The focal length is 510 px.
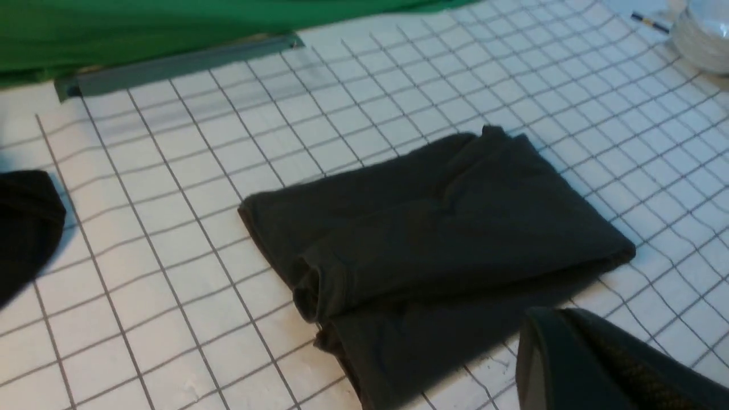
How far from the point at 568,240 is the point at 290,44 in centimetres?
41.7

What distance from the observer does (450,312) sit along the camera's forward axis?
1.487 ft

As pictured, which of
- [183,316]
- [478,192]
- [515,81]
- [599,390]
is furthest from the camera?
[515,81]

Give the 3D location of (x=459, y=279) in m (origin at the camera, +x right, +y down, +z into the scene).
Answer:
(0.082, 0.060, 0.452)

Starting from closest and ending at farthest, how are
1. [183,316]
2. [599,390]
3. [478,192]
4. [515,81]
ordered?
[599,390]
[183,316]
[478,192]
[515,81]

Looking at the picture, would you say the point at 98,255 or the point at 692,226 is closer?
the point at 98,255

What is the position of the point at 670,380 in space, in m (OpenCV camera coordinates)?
(0.050, 0.028, 0.086)

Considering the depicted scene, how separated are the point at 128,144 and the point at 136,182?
0.163 feet

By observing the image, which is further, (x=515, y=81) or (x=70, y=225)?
(x=515, y=81)

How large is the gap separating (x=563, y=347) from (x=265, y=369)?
36.6 cm

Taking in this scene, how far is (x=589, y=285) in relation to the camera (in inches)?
21.45

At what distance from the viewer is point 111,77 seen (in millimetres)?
567

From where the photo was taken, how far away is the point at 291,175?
544 millimetres

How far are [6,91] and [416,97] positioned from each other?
463mm

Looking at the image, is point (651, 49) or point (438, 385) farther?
point (651, 49)

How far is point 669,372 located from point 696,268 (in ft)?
1.965

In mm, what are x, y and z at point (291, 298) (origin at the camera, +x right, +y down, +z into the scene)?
(-68, 79, 467)

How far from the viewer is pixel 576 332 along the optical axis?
10.1cm

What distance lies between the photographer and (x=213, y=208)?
502 mm

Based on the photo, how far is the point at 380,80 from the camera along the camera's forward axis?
0.687 meters

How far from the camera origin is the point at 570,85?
2.514 ft

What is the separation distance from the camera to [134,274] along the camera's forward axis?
0.445 m

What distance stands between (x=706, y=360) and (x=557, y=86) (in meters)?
0.414
